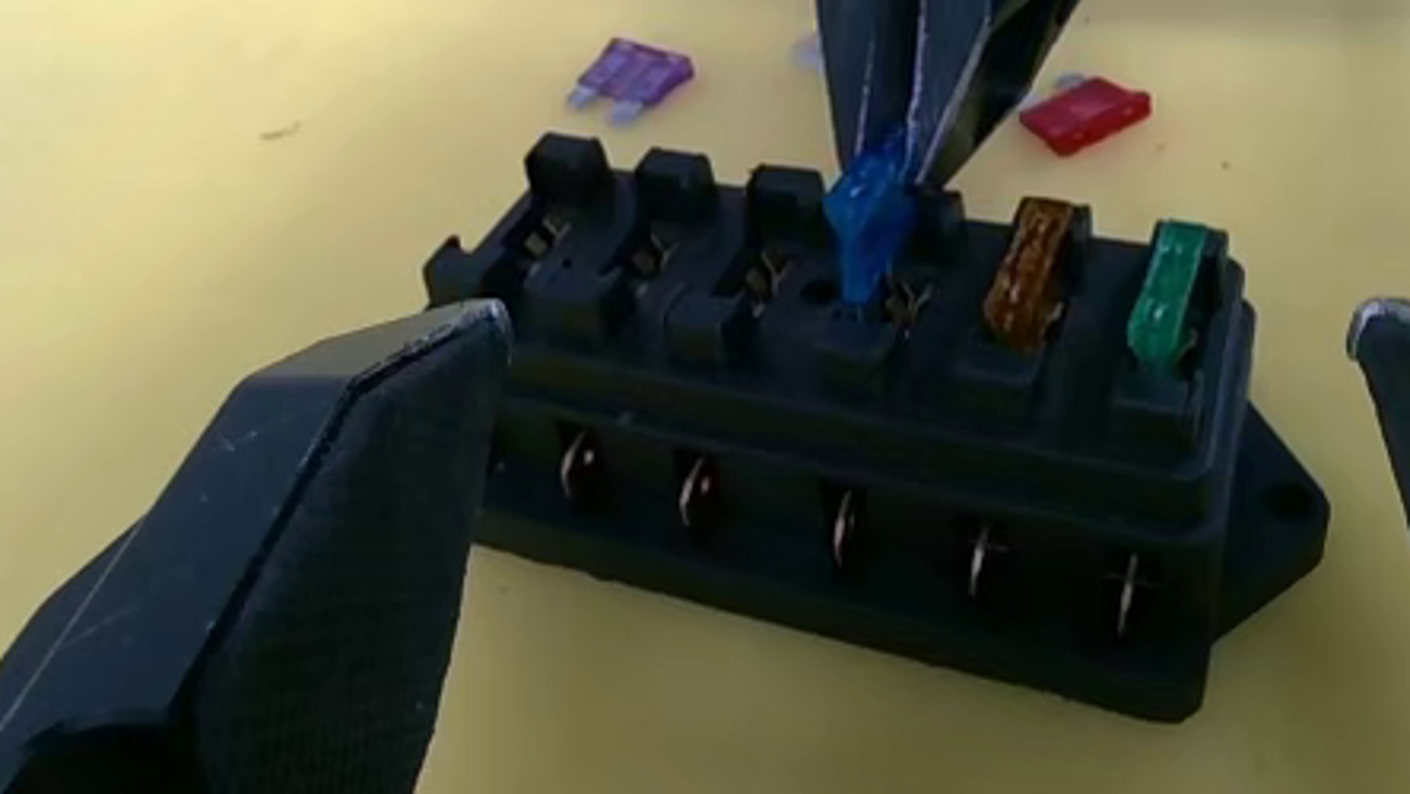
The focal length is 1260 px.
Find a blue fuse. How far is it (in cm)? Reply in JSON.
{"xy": [868, 214], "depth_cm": 13.4}
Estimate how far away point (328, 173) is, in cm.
23.1
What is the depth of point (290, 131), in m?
0.243
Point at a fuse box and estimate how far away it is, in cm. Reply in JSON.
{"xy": [881, 436], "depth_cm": 13.1}
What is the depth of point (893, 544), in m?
0.139
